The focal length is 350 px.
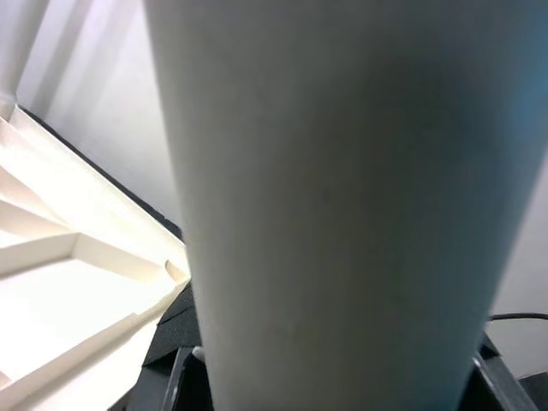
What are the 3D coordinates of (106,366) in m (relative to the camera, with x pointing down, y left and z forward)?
(0.141, 0.153, 0.305)

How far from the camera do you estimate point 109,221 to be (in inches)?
18.33

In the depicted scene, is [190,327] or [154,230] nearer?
[190,327]

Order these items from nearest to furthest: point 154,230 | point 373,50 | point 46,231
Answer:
1. point 373,50
2. point 46,231
3. point 154,230

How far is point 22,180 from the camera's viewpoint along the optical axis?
450 millimetres

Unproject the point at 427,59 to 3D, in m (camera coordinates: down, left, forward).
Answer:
(-0.017, -0.017, 0.041)

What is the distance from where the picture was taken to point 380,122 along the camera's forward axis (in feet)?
0.139

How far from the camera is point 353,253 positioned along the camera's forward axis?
4.8cm

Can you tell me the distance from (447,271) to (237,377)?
4.0 centimetres

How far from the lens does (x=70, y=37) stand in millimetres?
629

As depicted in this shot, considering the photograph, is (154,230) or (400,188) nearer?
(400,188)

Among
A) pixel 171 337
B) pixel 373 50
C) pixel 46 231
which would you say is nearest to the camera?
pixel 373 50

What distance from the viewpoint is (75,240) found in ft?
1.318

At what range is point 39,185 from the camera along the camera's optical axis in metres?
0.462

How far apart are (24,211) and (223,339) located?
0.422 metres

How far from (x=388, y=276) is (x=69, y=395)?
0.315 metres

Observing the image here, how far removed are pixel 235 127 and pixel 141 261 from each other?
42.6 cm

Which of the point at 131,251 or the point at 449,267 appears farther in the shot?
the point at 131,251

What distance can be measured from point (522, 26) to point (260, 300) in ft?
0.162

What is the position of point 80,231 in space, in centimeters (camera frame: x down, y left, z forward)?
(3.1, 23.8, 41.3)

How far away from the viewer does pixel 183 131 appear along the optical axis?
0.050 metres

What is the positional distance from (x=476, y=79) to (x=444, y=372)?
0.159 ft

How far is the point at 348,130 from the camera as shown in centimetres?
4.3
